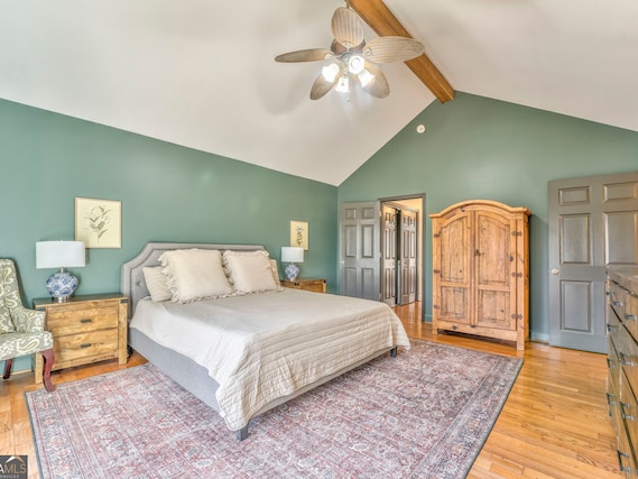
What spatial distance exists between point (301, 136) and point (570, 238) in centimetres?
368

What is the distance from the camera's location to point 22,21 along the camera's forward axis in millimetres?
2384

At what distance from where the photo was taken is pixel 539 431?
2.10 metres

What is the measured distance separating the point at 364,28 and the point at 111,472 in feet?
13.7

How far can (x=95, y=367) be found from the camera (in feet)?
10.1

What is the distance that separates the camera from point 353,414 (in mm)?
2267

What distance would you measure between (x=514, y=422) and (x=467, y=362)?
3.58 feet

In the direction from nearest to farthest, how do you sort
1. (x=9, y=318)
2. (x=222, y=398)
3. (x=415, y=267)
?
(x=222, y=398)
(x=9, y=318)
(x=415, y=267)

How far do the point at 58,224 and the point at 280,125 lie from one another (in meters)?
2.78

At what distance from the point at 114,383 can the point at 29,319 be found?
857mm

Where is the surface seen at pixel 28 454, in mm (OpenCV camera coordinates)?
(-1637, 1213, 1779)

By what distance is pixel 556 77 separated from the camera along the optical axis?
3.24 meters

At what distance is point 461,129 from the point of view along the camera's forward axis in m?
4.79

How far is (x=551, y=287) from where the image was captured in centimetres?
392

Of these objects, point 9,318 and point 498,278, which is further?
point 498,278

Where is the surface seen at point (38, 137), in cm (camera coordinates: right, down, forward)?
(-268, -97, 302)

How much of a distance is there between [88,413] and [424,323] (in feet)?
14.1

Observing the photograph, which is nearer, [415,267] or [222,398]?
[222,398]

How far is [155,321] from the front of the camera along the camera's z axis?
2860 mm

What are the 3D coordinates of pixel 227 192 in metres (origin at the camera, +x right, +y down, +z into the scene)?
(-1.32, -0.67, 4.56)

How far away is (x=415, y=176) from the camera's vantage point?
5267 millimetres

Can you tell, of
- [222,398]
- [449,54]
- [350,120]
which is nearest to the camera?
[222,398]

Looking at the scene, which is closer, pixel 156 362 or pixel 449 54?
pixel 156 362
